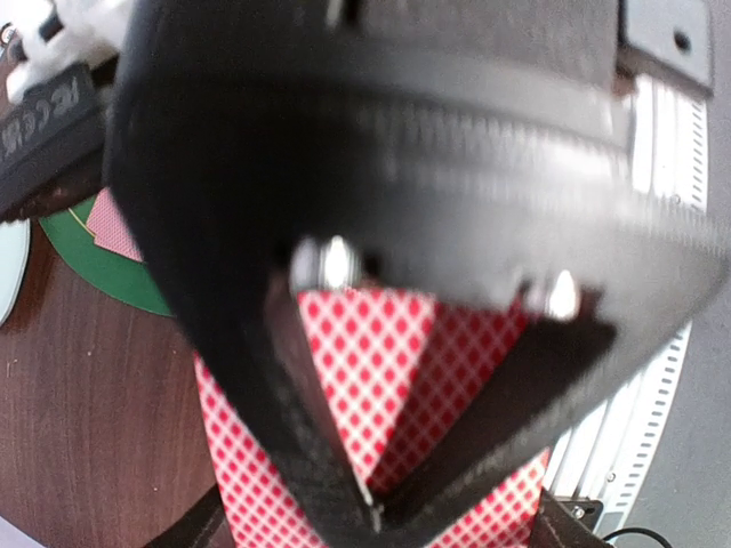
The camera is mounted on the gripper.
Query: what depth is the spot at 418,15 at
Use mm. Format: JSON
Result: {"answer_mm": 30}
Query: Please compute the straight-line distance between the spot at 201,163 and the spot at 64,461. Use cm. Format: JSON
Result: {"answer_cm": 41.3}
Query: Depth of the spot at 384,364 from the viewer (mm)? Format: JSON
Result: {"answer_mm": 59}
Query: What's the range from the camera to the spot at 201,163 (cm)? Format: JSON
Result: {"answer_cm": 3.3}
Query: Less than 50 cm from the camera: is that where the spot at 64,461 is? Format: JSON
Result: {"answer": true}
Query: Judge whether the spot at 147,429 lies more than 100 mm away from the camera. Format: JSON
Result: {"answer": true}
